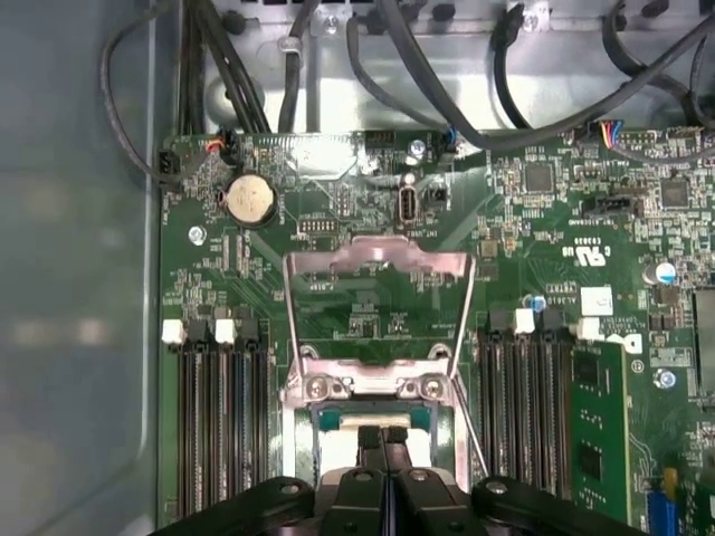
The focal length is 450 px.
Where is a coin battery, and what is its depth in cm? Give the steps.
Pixel: (247, 198)
Endpoints: (230, 179), (270, 219)
Span in pixels = √((270 − 230)² + (219 − 179)²) = 57 px
Actual span ≈ 2.4 cm
Depth = focal length × actual span ÷ span in pixels = 450 × 2.4 ÷ 57 = 18.9 cm
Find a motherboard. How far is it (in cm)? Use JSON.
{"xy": [536, 258], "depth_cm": 18.6}
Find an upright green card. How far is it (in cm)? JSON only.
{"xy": [599, 423], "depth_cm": 15.8}
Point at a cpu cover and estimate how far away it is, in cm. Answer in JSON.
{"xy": [377, 252], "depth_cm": 18.4}
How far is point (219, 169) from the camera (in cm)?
19.1
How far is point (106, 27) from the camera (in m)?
0.154
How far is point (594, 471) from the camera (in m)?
0.160
